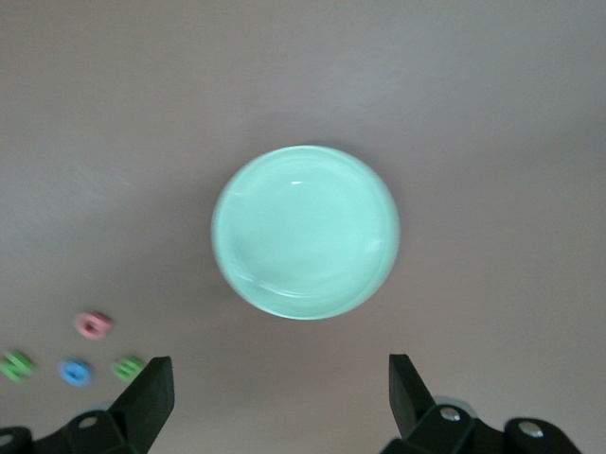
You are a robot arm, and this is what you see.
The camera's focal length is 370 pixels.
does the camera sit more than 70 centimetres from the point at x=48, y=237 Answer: no
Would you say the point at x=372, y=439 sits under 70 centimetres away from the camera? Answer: yes
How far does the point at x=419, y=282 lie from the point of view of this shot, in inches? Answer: I'd say 17.4 inches.
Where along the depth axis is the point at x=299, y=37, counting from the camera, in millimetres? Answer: Depth: 377 millimetres.
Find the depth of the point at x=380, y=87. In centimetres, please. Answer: Roughly 38.9 centimetres.
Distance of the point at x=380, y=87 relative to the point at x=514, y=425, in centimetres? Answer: About 35.6 centimetres, straight-line.
